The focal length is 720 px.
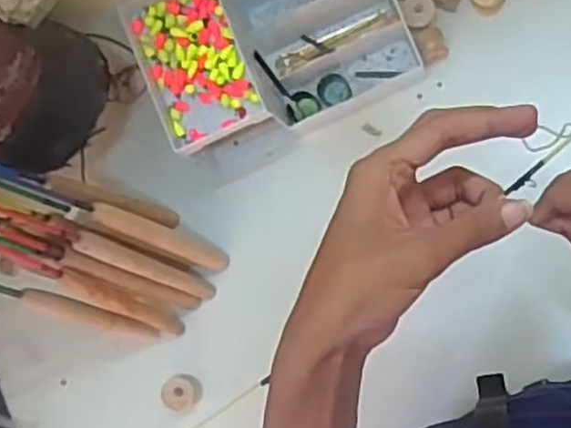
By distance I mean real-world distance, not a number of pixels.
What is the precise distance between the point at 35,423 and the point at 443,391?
16.20 inches

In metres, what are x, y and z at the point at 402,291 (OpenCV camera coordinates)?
(0.057, 0.038, 0.338)

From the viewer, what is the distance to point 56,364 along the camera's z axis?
773 millimetres

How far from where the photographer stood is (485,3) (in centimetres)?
67.3

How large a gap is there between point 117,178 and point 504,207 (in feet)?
1.664

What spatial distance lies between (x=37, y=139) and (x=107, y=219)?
0.095m

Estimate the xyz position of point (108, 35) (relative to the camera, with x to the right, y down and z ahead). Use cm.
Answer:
(-15.3, -16.0, 70.5)

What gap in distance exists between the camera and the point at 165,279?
660mm

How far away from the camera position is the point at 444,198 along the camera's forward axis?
0.387 m

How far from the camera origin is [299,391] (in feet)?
1.156

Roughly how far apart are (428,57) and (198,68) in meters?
0.210

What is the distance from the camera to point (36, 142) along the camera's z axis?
0.632m

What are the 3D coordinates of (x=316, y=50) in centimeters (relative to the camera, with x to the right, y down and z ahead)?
(3.4, -15.5, 70.7)

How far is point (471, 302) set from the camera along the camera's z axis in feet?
2.104

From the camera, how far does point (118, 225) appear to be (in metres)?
0.605

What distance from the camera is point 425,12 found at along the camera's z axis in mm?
682

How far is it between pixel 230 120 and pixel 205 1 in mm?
109

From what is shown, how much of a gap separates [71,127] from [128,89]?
139mm
